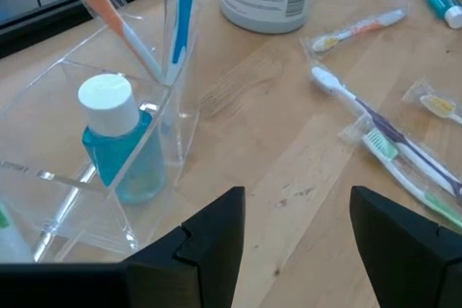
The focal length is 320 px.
If the image were mistakenly rotated a full 360 degrees, which side of centre would the white cap at (106,91) land on, right or left? Return JSON.
=> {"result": "left"}
To move the white cap at (106,91) to the centre of the picture, should it be slid right or left? Return JSON.
=> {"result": "right"}
